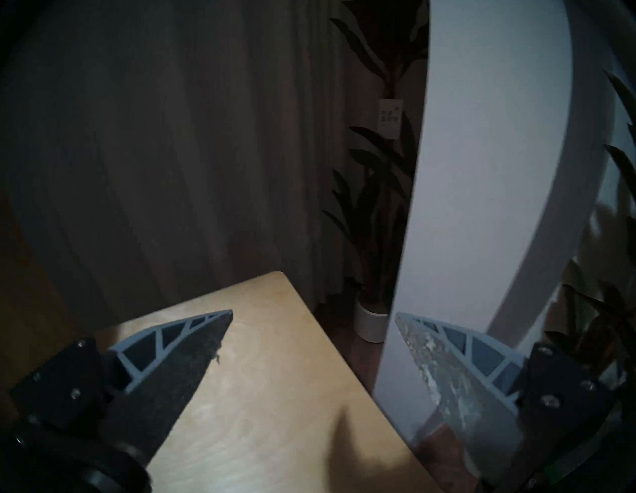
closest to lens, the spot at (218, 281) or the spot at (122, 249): The spot at (122, 249).
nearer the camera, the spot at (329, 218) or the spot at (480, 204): The spot at (480, 204).
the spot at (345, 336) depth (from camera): 124.6 cm.
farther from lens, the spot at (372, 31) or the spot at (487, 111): The spot at (372, 31).
